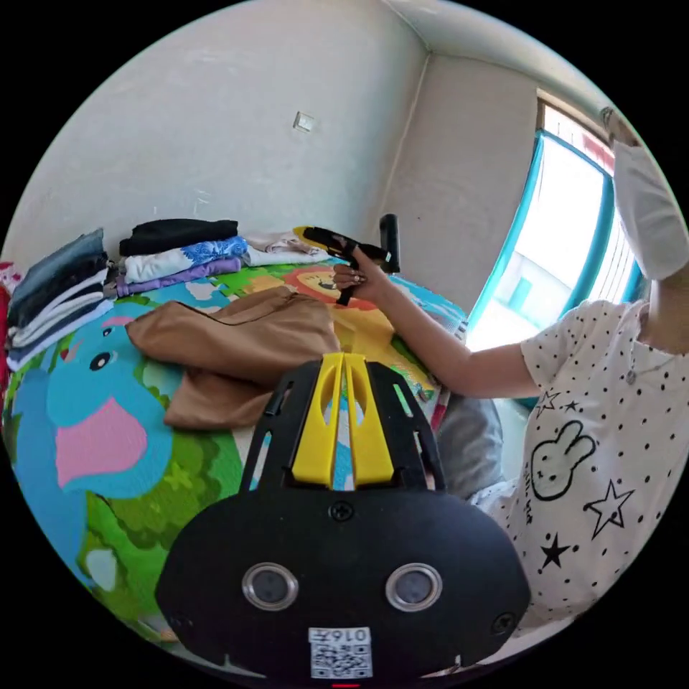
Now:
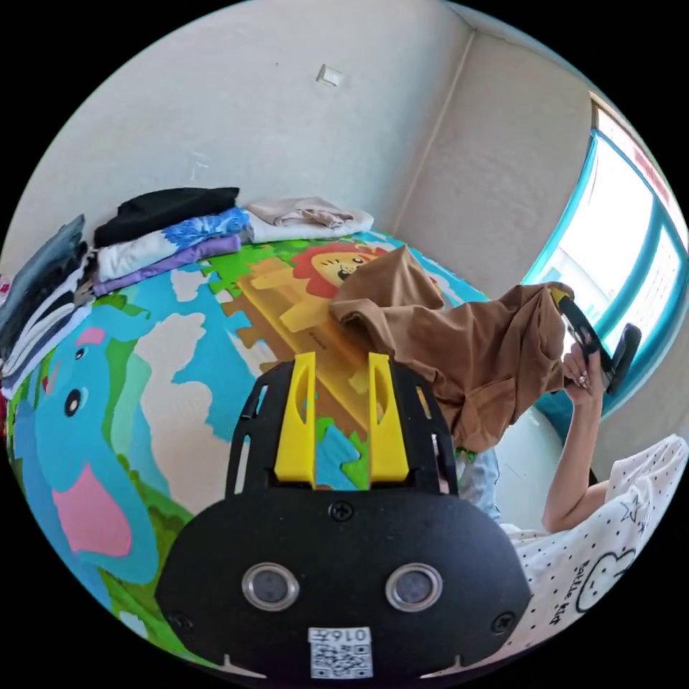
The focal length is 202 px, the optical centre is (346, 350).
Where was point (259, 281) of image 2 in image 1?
[259, 290]
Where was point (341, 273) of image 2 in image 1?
[321, 284]
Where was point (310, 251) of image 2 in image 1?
[296, 271]
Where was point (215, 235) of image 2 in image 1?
[222, 256]
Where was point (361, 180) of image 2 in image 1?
[333, 216]
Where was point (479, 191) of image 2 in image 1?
[436, 214]
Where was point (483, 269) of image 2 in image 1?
[447, 283]
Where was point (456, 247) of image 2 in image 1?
[422, 268]
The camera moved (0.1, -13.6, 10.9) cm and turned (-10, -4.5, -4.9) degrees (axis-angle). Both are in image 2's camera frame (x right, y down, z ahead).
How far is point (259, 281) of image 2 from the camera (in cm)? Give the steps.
Match in image 1: (259, 290)
Lens distortion: too large to triangulate
Estimated depth ≈ 40.4 cm
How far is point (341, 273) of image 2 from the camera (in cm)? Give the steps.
Match in image 1: (321, 284)
Lens distortion: small
Corrected for the turn = (321, 284) rotated by (10, 4.5, 4.9) degrees = (343, 241)
Parallax in y = 241 − 273 = -32 px
Pixels from centre = 241 − 350 = -109 px
Depth = (focal length × move down − pixels from centre × move ahead) / parallax = (202 × (-13.6) − (-109) × 10.9) / (-32) = (-2747.2 − (-1188.1)) / (-32) = -1559.1 / (-32) = 48.7 cm
